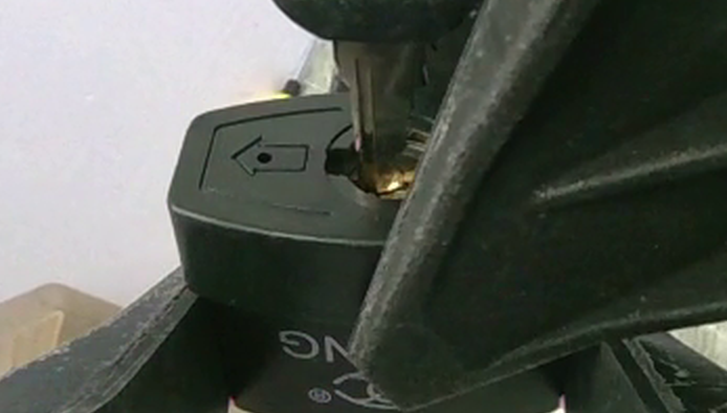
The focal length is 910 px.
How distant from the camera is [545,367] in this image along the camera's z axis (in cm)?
13.0

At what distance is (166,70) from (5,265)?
0.653ft

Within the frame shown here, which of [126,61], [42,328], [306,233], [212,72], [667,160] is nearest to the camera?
[667,160]

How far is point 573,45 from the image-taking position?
0.255 feet

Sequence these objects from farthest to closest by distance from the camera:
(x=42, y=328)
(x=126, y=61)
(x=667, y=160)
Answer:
(x=126, y=61) > (x=42, y=328) > (x=667, y=160)

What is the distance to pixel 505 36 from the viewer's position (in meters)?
0.08

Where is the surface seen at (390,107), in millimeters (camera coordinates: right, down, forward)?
(3, -12, 107)

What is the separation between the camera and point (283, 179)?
0.12 metres

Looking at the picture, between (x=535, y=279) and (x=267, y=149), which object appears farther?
(x=267, y=149)

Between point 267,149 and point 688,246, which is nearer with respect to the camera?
point 688,246

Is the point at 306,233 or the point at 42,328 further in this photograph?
the point at 42,328

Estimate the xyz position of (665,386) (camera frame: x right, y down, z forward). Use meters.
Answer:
(0.030, 0.018, 0.089)

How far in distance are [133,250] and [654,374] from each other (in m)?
0.72

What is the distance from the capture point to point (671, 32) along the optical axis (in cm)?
7.9

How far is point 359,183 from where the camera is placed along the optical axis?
0.378 ft

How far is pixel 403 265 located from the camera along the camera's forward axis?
0.10m

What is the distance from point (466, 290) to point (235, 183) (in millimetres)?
35

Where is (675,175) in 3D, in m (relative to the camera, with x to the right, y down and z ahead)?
(0.030, -0.003, 0.086)

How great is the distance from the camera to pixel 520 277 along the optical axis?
95mm

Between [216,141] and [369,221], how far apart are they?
0.03 m

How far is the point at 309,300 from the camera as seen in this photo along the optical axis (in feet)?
0.38

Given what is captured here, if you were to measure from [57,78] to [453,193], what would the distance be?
67.5 cm

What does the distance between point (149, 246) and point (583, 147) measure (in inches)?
28.77
